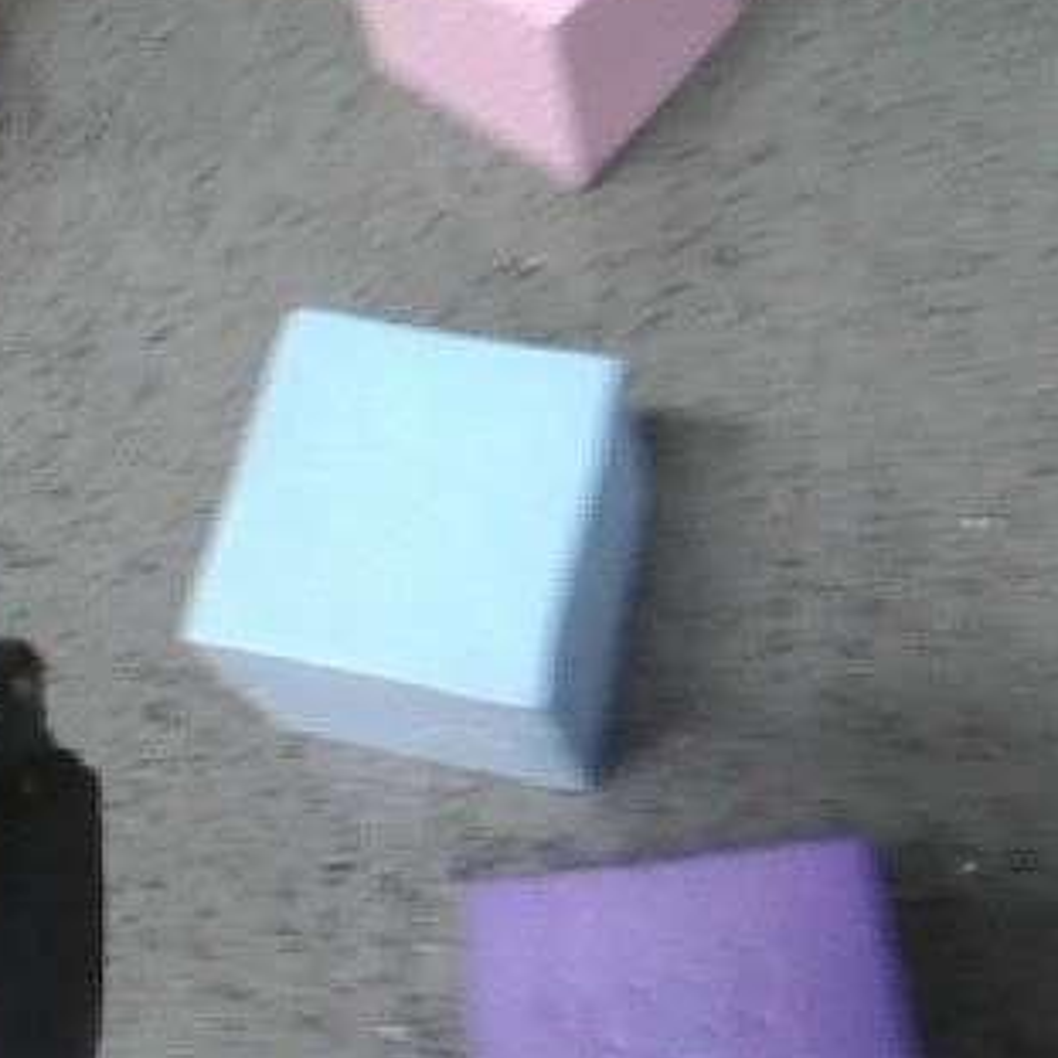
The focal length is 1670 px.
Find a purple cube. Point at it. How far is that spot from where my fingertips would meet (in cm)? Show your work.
Where the fingertips would meet: at (634, 750), depth ≈ 11.7 cm
Purple cube: at (705, 1001), depth ≈ 23.1 cm
Forward = object depth − fingertip depth = 23.1 − 11.7 = 11.4 cm
Right of the fingertips ≈ 1.3 cm
Down from the fingertips ≈ 6.5 cm
Straight-line distance = √(forward² + right² + down²) = √(11.4² + 1.3² + 6.5²) = 13.2 cm
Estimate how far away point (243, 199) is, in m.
0.373
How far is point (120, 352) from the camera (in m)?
0.357
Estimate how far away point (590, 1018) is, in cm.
23.0
